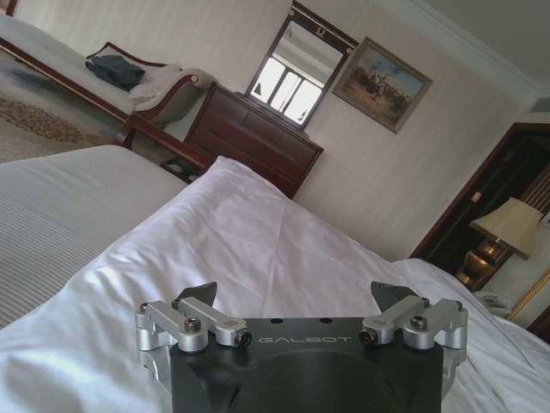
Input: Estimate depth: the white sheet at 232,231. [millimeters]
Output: About 965 mm
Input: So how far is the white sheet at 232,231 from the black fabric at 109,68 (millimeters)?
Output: About 2628 mm
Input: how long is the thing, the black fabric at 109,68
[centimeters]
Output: About 44.2 cm
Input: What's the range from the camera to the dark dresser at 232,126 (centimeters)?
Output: About 307.6 cm
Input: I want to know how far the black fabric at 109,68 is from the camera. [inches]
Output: About 112.6 in
